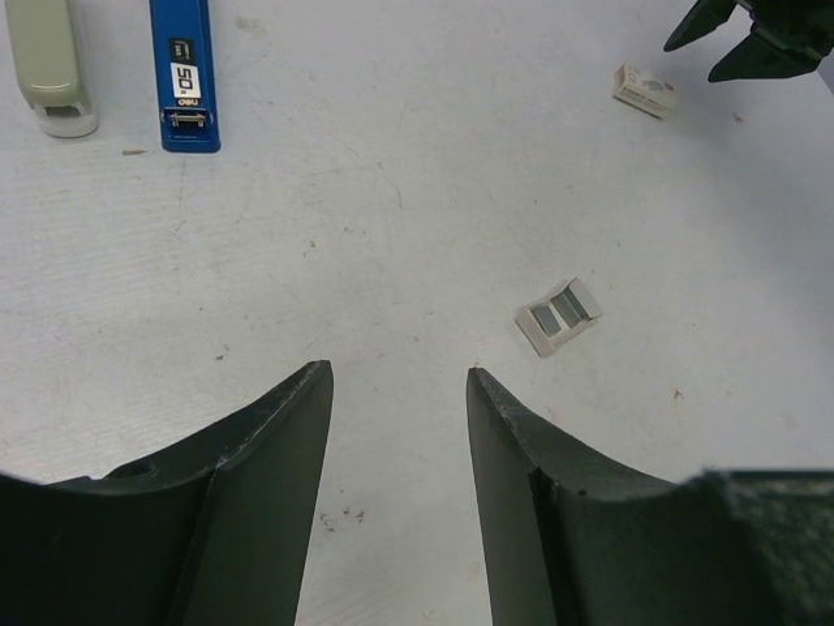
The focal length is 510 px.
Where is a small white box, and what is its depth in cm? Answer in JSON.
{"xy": [641, 90], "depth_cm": 43.0}
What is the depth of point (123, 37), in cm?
31.3
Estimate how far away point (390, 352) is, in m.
0.293
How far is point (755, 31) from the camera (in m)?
0.353
